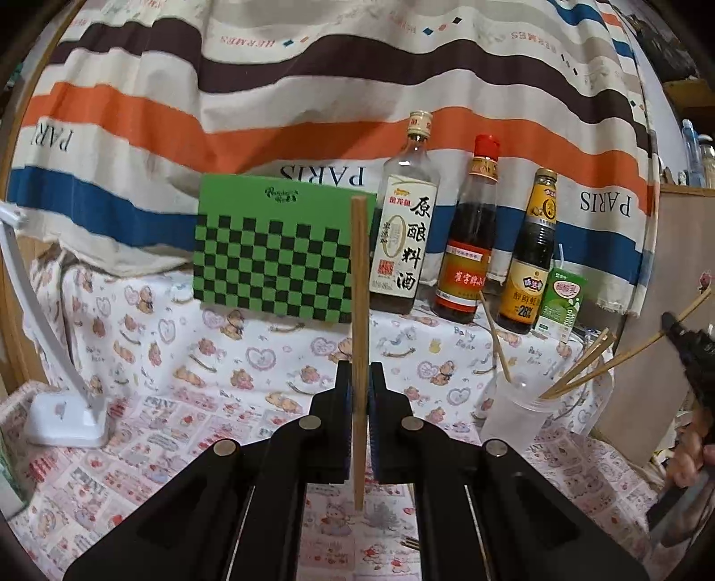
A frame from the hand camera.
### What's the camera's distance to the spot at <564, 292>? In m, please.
0.335 meters

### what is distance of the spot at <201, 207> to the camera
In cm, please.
22.5 centimeters

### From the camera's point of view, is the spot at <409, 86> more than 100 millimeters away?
Yes

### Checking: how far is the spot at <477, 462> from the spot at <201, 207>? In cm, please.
28.0 centimeters

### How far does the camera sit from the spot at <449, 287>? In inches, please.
13.3 inches

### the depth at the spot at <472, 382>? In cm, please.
33.8 centimeters

